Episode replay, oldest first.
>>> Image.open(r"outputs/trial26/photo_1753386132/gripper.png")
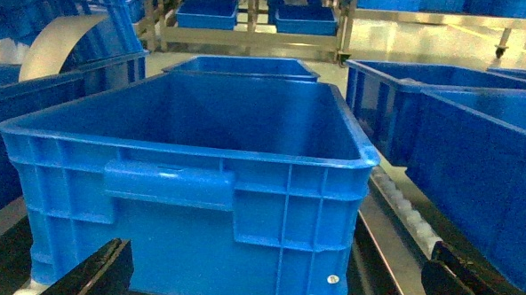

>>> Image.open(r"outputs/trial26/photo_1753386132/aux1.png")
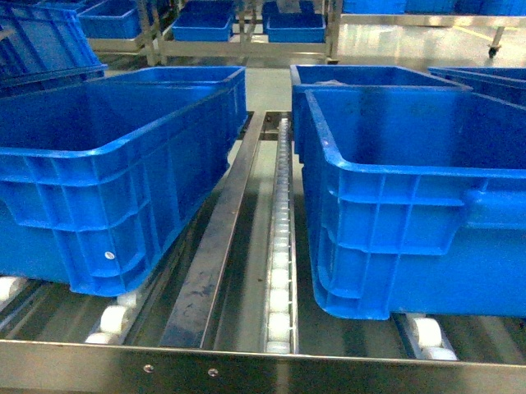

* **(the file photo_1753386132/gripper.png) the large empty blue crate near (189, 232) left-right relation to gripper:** left
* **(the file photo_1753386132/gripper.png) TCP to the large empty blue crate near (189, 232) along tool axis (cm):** 16.5
